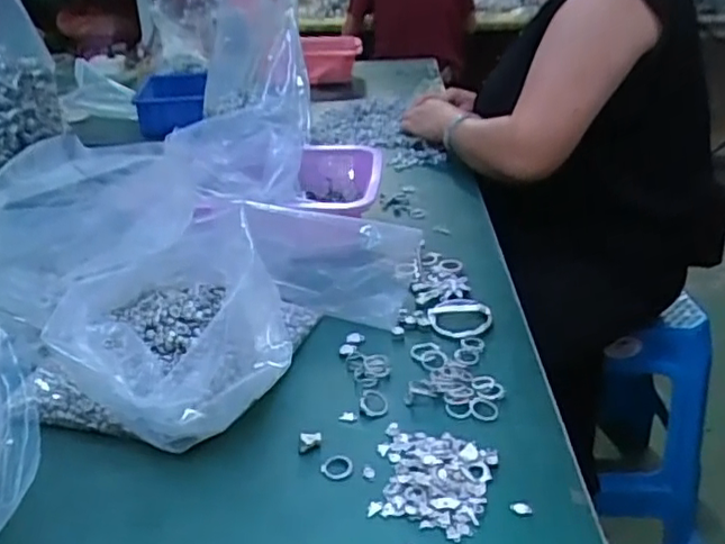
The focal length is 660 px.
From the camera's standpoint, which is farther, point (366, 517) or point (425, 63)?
point (425, 63)

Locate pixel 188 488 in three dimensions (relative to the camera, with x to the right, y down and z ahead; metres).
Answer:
(-0.121, 0.151, 0.457)

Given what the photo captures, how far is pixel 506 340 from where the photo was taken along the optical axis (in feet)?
1.974

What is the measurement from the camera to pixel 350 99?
1.165 metres

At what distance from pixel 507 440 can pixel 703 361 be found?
715 mm

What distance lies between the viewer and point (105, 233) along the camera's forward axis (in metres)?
0.689

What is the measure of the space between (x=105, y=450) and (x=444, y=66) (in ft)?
3.455

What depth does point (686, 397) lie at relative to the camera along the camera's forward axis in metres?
1.094

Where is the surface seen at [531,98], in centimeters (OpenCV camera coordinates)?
(20.1, -20.7, 80.3)

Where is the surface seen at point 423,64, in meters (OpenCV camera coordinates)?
(0.113, -0.386, 1.243)

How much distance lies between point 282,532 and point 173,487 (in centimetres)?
8.9

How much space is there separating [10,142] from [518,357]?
3.039 feet

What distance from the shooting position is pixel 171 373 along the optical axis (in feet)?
1.637

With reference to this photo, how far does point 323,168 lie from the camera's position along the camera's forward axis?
89.1 cm

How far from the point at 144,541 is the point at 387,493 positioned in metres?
0.163

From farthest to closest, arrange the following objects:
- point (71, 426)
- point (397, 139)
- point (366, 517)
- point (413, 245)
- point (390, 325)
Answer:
point (397, 139) > point (413, 245) > point (390, 325) > point (71, 426) > point (366, 517)

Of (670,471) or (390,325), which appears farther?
(670,471)

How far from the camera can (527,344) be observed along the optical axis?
593mm

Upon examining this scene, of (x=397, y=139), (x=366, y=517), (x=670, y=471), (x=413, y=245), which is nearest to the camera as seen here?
(x=366, y=517)

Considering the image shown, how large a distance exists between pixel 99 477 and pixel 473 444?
273 millimetres

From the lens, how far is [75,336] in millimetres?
505

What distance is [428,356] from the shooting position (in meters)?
0.586

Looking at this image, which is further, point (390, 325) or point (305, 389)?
point (390, 325)
